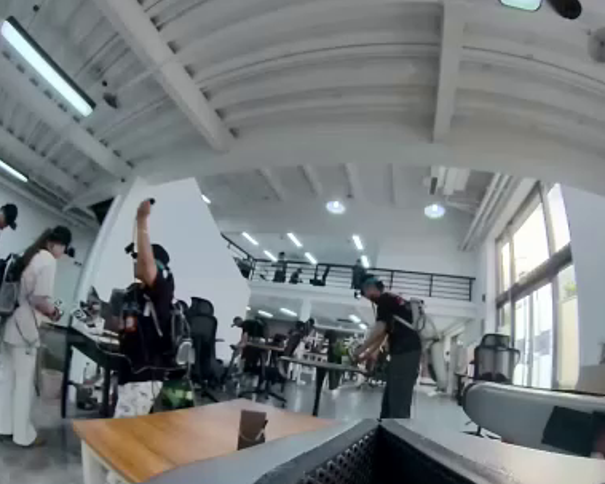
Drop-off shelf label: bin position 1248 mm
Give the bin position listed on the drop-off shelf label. The bin position is 1248 mm.
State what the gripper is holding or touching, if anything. The gripper doesn't appear to be holding anything.
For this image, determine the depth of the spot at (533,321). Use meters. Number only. 2.71
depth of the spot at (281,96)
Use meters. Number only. 1.90
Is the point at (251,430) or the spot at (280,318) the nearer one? point at (251,430)
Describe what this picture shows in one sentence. A wide-angle view of a bright, white-walled workspace where several people wearing caps and backpacks stand around tables, with a railed upper level in the background and large windows on the right.
